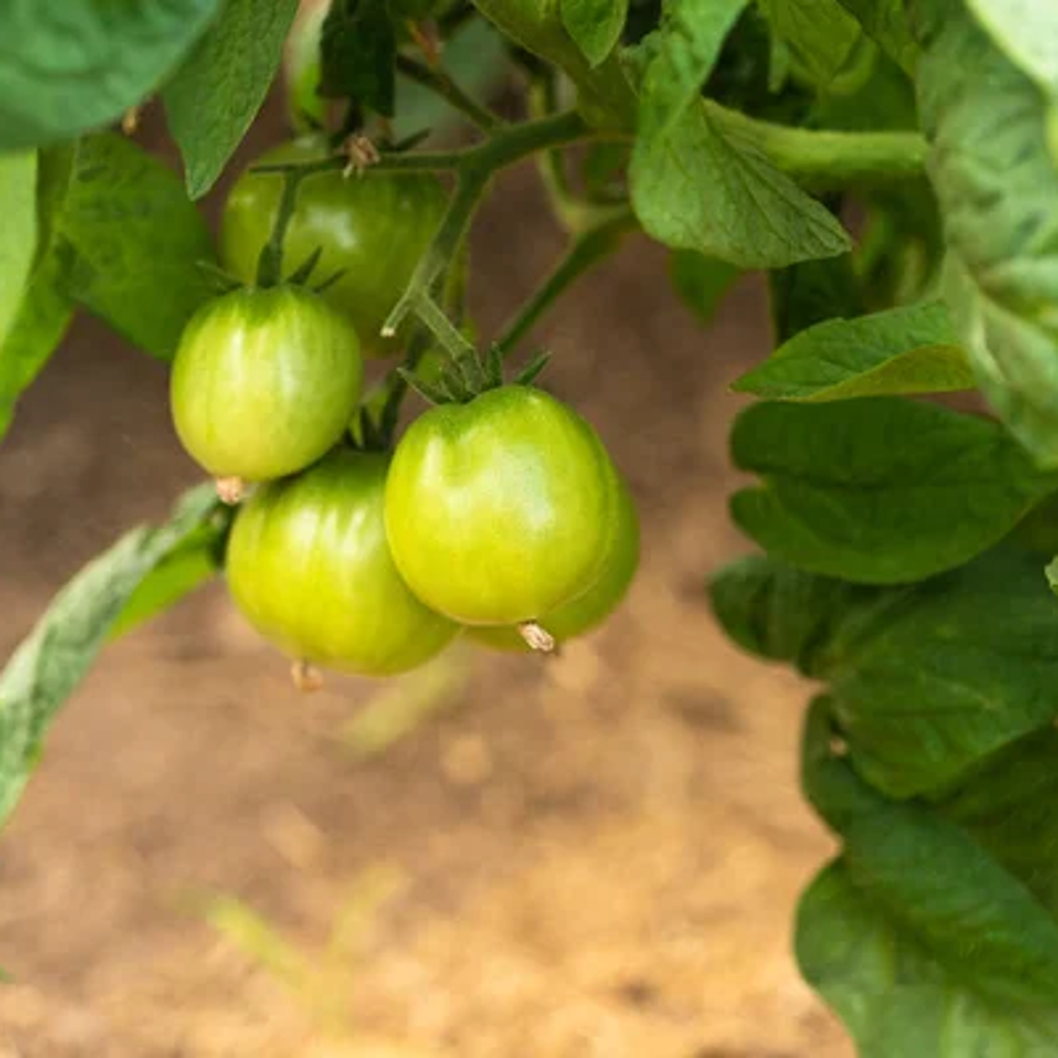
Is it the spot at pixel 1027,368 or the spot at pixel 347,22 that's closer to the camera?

Going with the spot at pixel 1027,368.

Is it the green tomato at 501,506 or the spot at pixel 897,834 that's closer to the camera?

Going with the green tomato at 501,506.

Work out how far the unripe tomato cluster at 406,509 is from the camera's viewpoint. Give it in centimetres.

I'd estimate 59.4 cm.

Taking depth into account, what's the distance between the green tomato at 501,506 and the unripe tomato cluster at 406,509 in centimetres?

~2.5 cm

